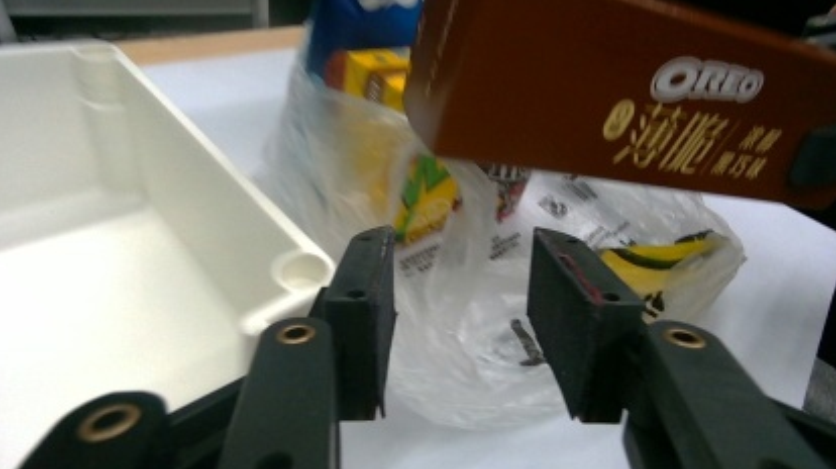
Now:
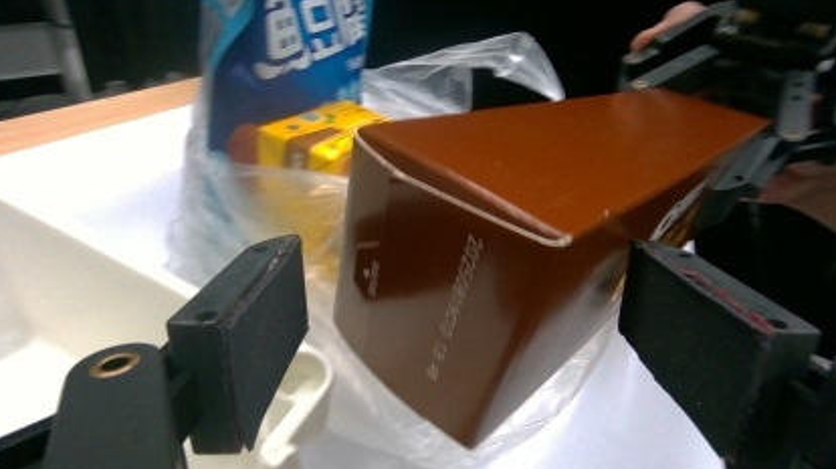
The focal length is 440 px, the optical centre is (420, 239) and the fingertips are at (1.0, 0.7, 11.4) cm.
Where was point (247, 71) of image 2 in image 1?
out of view
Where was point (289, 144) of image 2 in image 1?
[370, 74]
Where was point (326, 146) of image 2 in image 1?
[402, 81]
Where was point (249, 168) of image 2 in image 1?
[333, 93]
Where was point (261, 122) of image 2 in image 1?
[355, 51]
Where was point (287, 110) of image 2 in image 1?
[378, 42]
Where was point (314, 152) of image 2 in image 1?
[390, 84]
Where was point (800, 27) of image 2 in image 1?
out of view
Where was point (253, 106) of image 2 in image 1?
[349, 33]
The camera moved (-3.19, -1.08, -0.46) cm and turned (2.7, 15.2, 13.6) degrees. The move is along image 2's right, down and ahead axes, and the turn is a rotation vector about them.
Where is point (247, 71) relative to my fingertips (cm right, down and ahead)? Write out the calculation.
In image 1: out of view, so can't triangulate
Depth by eye ≈ 18.9 cm
Right of the camera = (x − centre x) × depth / focal length = (247 − 420) × 18.9 / 440 = -7.4 cm
Down from the camera = (y − centre y) × depth / focal length = (71 − 239) × 18.9 / 440 = -7.2 cm
From the fingertips = (right, down, depth) − fingertips = (-7.4, -7.2, 18.9) − (1.0, 0.7, 11.4) = (-8.4, -7.9, 7.5) cm
Between the fingers? no
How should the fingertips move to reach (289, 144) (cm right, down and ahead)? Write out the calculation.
In image 1: (370, 74)
Lens distortion: small
Corrected for the turn = (370, 74) rotated by (-2.7, -15.2, -13.6) degrees = (209, 117)
Parallax in x = 209 − 289 = -80 px
Pixels from centre = 209 − 420 = -211 px
Depth = (focal length × move right − pixels from centre × move ahead) / parallax = (440 × (-3.19) − (-211) × (-0.46)) / (-80) = (-1403.6 − 97.06) / (-80) = -1500.66 / (-80) = 18.8 cm
Right of the camera = (x − centre x) × depth / focal length = (289 − 420) × 18.8 / 440 = -5.6 cm
Down from the camera = (y − centre y) × depth / focal length = (144 − 239) × 18.8 / 440 = -4.1 cm
From the fingertips = (right, down, depth) − fingertips = (-5.6, -4.1, 18.8) − (1.0, 0.7, 11.4) = (-6.6, -4.8, 7.4) cm
Between the fingers? no
